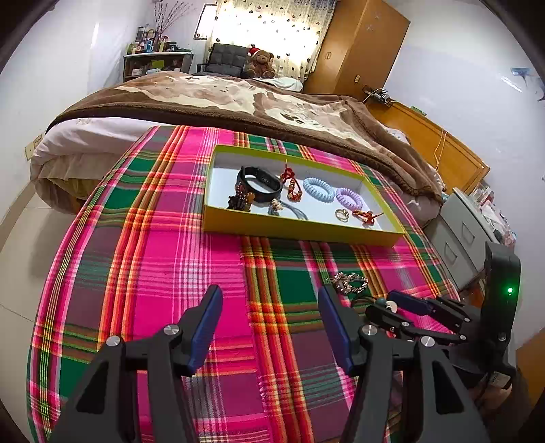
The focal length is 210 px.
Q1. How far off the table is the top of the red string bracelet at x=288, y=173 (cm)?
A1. 2.3 centimetres

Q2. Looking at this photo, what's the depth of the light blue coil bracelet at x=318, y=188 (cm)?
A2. 33.1 centimetres

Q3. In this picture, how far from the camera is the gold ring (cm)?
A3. 29.7 centimetres

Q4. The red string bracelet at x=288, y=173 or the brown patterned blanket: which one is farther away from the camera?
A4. The brown patterned blanket

